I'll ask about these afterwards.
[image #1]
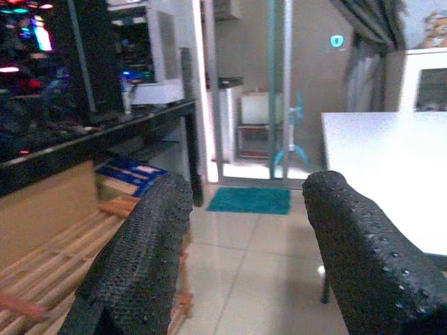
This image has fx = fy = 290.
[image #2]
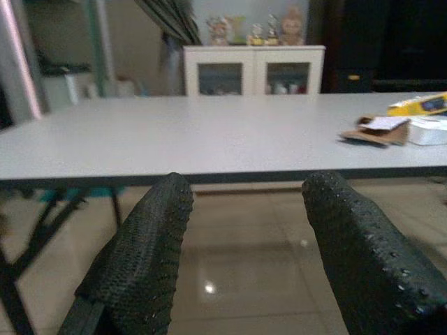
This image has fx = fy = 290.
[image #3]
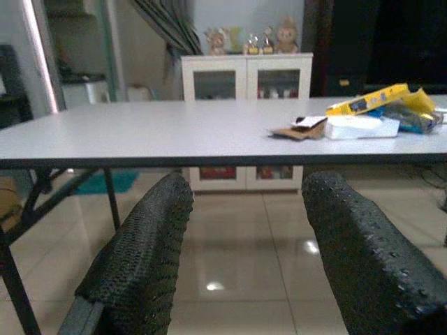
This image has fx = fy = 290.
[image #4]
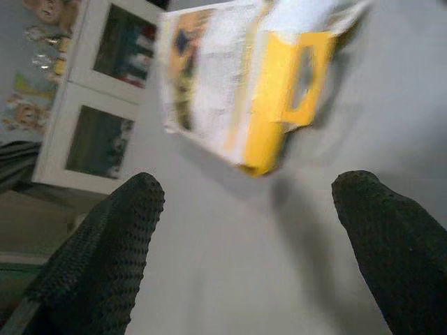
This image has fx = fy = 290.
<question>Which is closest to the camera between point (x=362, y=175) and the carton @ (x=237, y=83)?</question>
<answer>Looks like point (x=362, y=175).</answer>
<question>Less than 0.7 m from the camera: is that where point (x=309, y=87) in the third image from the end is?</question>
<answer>No</answer>
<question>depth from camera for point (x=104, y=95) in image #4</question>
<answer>About 0.954 m from the camera.</answer>
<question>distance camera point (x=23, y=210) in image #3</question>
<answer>Around 0.747 m.</answer>
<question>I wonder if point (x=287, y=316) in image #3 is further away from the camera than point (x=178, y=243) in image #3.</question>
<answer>Yes</answer>
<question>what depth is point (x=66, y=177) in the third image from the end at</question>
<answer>The depth is 0.391 m.</answer>
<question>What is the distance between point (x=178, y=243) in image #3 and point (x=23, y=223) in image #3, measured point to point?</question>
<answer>I get 0.849 m.</answer>
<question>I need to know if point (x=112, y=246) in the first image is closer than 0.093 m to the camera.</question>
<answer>Yes</answer>
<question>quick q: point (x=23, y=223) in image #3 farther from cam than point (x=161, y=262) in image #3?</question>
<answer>Yes</answer>
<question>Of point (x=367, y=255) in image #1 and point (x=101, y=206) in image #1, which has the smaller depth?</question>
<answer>It's point (x=367, y=255) in image #1.</answer>
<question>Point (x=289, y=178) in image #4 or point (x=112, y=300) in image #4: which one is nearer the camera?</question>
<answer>Should be point (x=112, y=300) in image #4.</answer>
